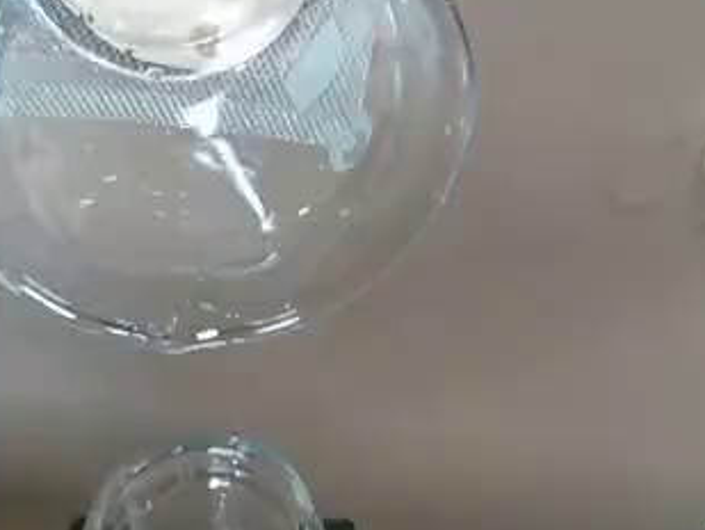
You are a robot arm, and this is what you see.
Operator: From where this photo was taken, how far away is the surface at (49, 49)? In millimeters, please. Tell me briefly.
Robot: From the lens, the surface at (49, 49) is about 246 mm away.
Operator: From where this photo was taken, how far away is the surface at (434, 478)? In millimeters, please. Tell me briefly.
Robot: From the lens, the surface at (434, 478) is about 649 mm away.
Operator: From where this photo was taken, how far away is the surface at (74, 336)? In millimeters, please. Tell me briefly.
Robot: From the lens, the surface at (74, 336) is about 494 mm away.
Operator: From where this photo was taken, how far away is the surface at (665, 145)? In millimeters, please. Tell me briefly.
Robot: From the lens, the surface at (665, 145) is about 494 mm away.
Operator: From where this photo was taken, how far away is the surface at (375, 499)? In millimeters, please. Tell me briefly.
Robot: From the lens, the surface at (375, 499) is about 652 mm away.
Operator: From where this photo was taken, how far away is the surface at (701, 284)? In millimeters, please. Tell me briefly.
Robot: From the lens, the surface at (701, 284) is about 572 mm away.
